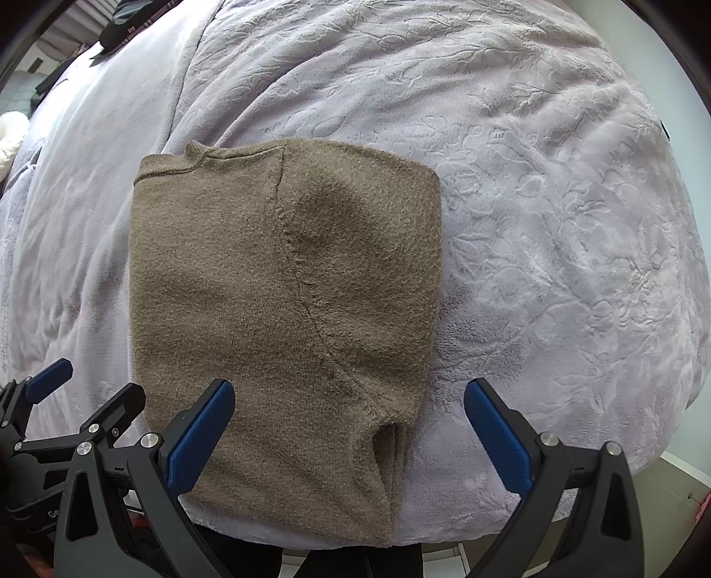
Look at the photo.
Measured from the camera, the small brown knit sweater at (284, 303) is 15.6 centimeters away.
The real-world distance between the blanket at (533, 200) and the small brown knit sweater at (284, 303) is approximately 20.3 centimeters.
Between the blanket at (533, 200) and the spot at pixel (256, 455), the lens is nearest to the spot at pixel (256, 455).
The distance from the spot at pixel (152, 353) to the spot at pixel (544, 306) is 28.4 centimeters.
The spot at pixel (388, 340) and the spot at pixel (155, 134) are 34.3 centimeters apart.
Taking depth into account, the spot at pixel (350, 318) and the spot at pixel (328, 419) are 6.2 centimeters apart.
The depth at the spot at pixel (155, 134) is 21.7 centimeters.
